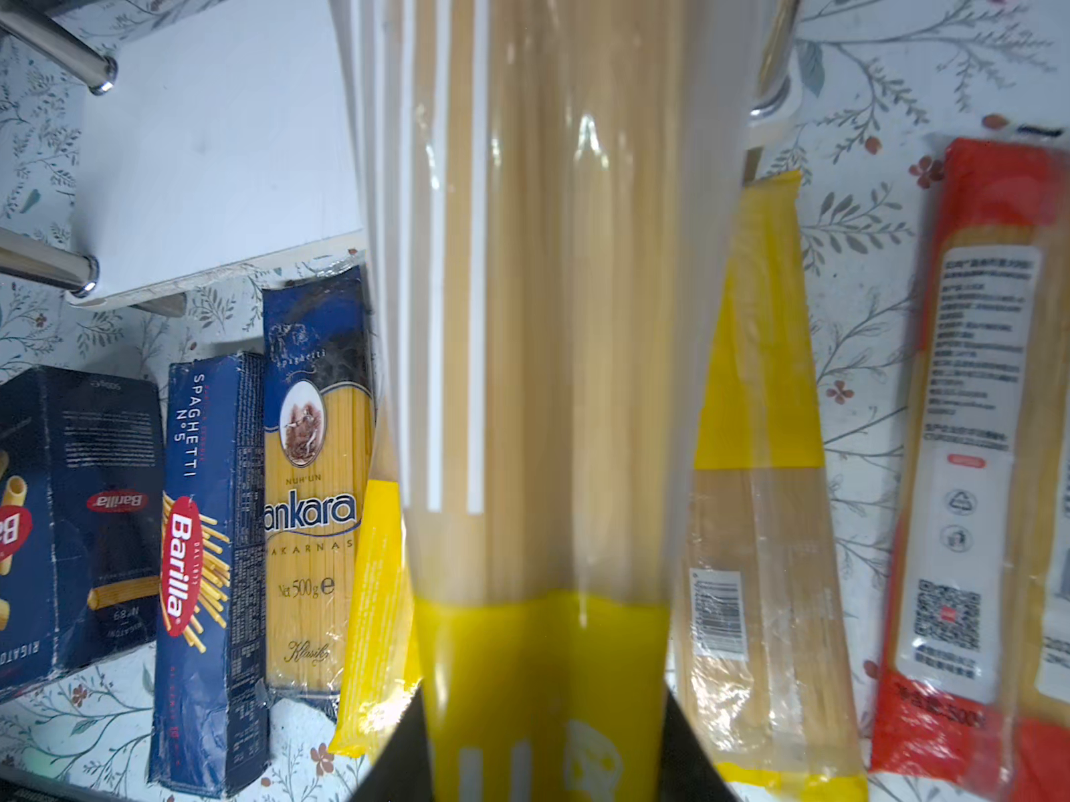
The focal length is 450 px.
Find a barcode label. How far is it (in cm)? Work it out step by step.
Pixel: (713, 586)
Edges: (692, 616), (743, 614)
Apparent size = sqrt((743 - 692)**2 + (616 - 614)**2) = 51 px
Physical size ~ 2.4 cm
Distance from the camera = focal length * physical size / apparent size = 450 * 2.4 / 51 = 21.2 cm
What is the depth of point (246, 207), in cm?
29.5
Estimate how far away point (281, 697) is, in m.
0.29
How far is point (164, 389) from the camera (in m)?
0.38
